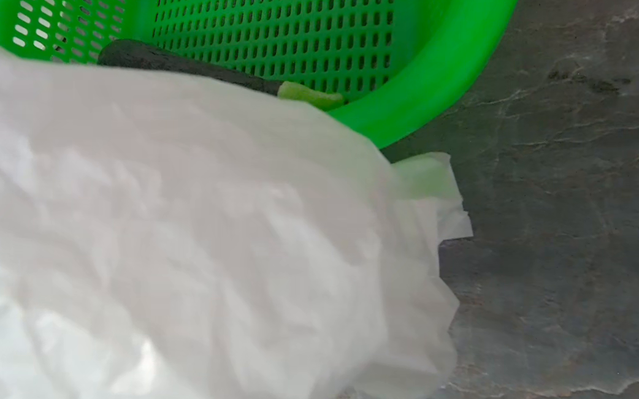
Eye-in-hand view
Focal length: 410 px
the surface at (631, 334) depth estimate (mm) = 192
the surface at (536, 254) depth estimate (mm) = 203
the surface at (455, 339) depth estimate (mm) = 206
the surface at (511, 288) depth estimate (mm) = 204
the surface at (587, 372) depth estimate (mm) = 193
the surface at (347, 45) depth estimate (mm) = 236
